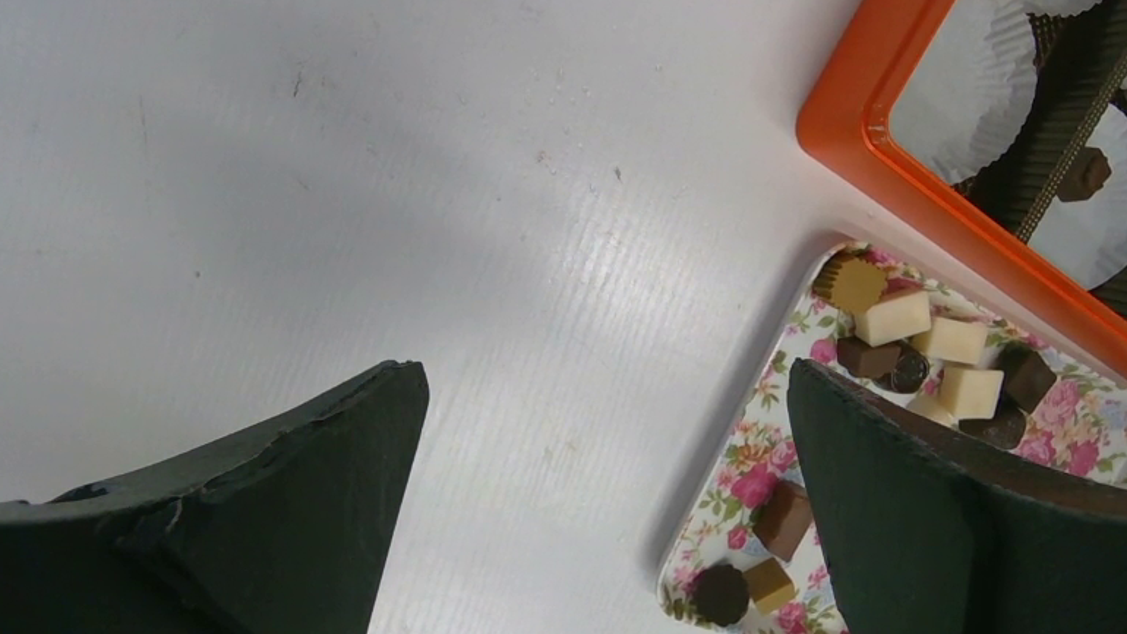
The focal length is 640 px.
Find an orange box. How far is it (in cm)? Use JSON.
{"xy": [861, 112], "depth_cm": 25.5}
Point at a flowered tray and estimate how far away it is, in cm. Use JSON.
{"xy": [1102, 435], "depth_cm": 39.4}
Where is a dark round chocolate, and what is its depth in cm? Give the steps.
Position in the image: (722, 595)
Edges: (696, 583), (748, 605)
Span in the image = √((748 − 696)² + (605 − 583)²) = 56 px
True span ≈ 2.8 cm
Depth = focal length × true span ÷ span in the image = 640 × 2.8 ÷ 56 = 32.0 cm
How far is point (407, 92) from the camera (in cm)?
25.4
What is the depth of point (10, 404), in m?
0.241
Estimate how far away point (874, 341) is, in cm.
31.4
